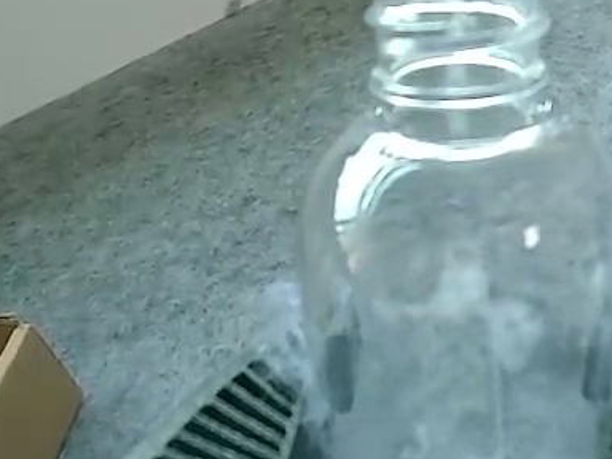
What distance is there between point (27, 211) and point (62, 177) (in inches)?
1.00

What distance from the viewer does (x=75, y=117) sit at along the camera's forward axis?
0.431 meters

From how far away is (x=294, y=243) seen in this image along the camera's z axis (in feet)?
0.991

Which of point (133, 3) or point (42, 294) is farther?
point (133, 3)

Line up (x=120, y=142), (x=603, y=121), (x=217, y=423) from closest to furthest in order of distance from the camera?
1. (x=217, y=423)
2. (x=603, y=121)
3. (x=120, y=142)

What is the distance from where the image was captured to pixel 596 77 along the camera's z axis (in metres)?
0.327

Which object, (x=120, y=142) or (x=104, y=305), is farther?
(x=120, y=142)

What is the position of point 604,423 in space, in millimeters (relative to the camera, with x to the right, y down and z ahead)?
(40, 26, 94)

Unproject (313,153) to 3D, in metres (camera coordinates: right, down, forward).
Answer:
(0.003, -0.036, 0.346)

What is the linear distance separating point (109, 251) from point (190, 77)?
0.457 feet

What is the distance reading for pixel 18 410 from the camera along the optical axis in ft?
0.772

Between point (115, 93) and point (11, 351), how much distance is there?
236 mm

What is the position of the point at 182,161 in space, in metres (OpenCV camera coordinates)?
(-0.061, -0.034, 0.369)

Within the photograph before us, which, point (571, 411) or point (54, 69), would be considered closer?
point (571, 411)

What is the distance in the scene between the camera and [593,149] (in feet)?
0.940

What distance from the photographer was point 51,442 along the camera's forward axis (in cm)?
25.1

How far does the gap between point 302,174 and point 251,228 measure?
3.8cm

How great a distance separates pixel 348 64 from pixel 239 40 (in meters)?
0.085

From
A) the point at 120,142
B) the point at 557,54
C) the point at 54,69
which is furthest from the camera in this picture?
the point at 54,69

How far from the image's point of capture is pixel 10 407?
232 mm

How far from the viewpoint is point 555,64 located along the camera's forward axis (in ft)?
1.132

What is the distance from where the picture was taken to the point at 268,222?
317mm
